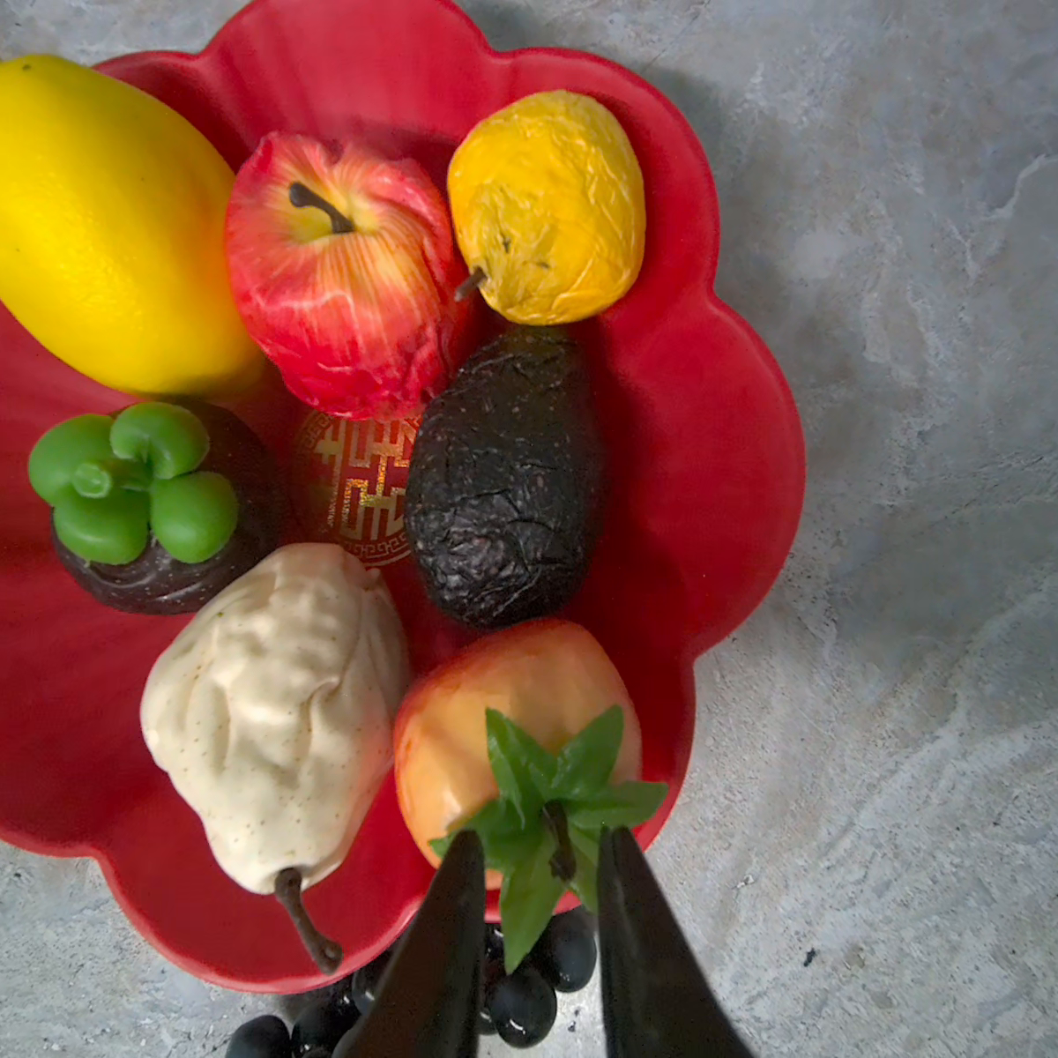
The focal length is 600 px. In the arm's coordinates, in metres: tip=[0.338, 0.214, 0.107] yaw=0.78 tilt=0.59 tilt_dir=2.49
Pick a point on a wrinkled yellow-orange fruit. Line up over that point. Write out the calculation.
Wrinkled yellow-orange fruit: at (544, 205)
Going straight down, the gripper lands at: (541, 821)
Offset right in the picture ≈ 0.000 m
Offset up in the picture ≈ 0.124 m
Picture right, in the arm's axes = (cos(yaw), sin(yaw)) = (cos(0.78), sin(0.78)) = (0.711, 0.703)
Picture up, in the arm's axes = (-sin(yaw), cos(yaw)) = (-0.703, 0.711)
Move = offset right * picture right + offset up * picture up = 0.000 * (0.711, 0.703) + 0.124 * (-0.703, 0.711) = (-0.087, 0.088) m
New position = tip + move = (0.338, 0.214) + (-0.087, 0.088) = (0.251, 0.302) m
Distance to move = sqrt((-0.087)^2 + 0.088^2) = 0.124 m
Lined up already (within 0.02 m)? 0.124 >= 0.02, so no
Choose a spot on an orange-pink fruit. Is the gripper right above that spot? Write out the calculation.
Orange-pink fruit: at (511, 697)
Going straight down, the gripper lands at: (541, 821)
Offset right in the picture ≈ -0.007 m
Offset up in the picture ≈ 0.020 m
Picture right, in the arm's axes = (cos(yaw), sin(yaw)) = (cos(0.78), sin(0.78)) = (0.711, 0.703)
Picture up, in the arm's axes = (-sin(yaw), cos(yaw)) = (-0.703, 0.711)
Move = offset right * picture right + offset up * picture up = -0.007 * (0.711, 0.703) + 0.020 * (-0.703, 0.711) = (-0.019, 0.009) m
New position = tip + move = (0.338, 0.214) + (-0.019, 0.009) = (0.319, 0.223) m
Distance to move = sqrt((-0.019)^2 + 0.009^2) = 0.021 m
Lined up (within 0.02 m)? 0.021 >= 0.02, so no
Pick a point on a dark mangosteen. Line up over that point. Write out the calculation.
Dark mangosteen: at (154, 512)
Going straight down, the gripper lands at: (541, 821)
Offset right in the picture ≈ -0.101 m
Offset up in the picture ≈ 0.060 m
Picture right, in the arm's axes = (cos(yaw), sin(yaw)) = (cos(0.78), sin(0.78)) = (0.711, 0.703)
Picture up, in the arm's axes = (-sin(yaw), cos(yaw)) = (-0.703, 0.711)
Move = offset right * picture right + offset up * picture up = -0.101 * (0.711, 0.703) + 0.060 * (-0.703, 0.711) = (-0.114, -0.028) m
New position = tip + move = (0.338, 0.214) + (-0.114, -0.028) = (0.224, 0.186) m
Distance to move = sqrt((-0.114)^2 + (-0.028)^2) = 0.117 m
Lined up already (within 0.02 m)? 0.117 >= 0.02, so no
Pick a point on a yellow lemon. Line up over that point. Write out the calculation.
Yellow lemon: at (90, 219)
Going straight down, the gripper lands at: (541, 821)
Offset right in the picture ≈ -0.109 m
Offset up in the picture ≈ 0.123 m
Picture right, in the arm's axes = (cos(yaw), sin(yaw)) = (cos(0.78), sin(0.78)) = (0.711, 0.703)
Picture up, in the arm's axes = (-sin(yaw), cos(yaw)) = (-0.703, 0.711)
Move = offset right * picture right + offset up * picture up = -0.109 * (0.711, 0.703) + 0.123 * (-0.703, 0.711) = (-0.164, 0.011) m
New position = tip + move = (0.338, 0.214) + (-0.164, 0.011) = (0.174, 0.225) m
Distance to move = sqrt((-0.164)^2 + 0.011^2) = 0.164 m
Lined up already (within 0.02 m)? 0.164 >= 0.02, so no
